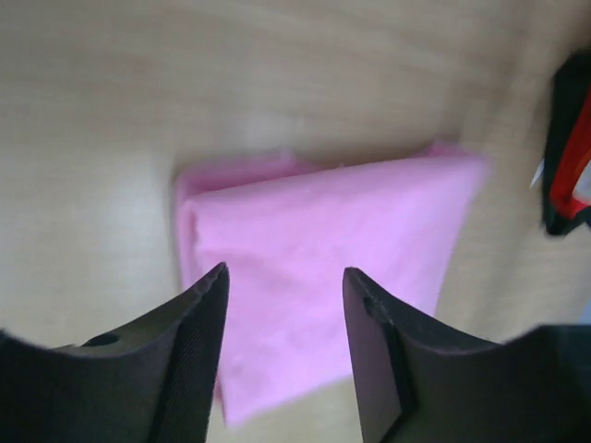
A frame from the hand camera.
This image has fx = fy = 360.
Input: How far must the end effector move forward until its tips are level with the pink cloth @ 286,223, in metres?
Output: 0.080
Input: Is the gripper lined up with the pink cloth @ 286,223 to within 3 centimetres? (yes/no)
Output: No
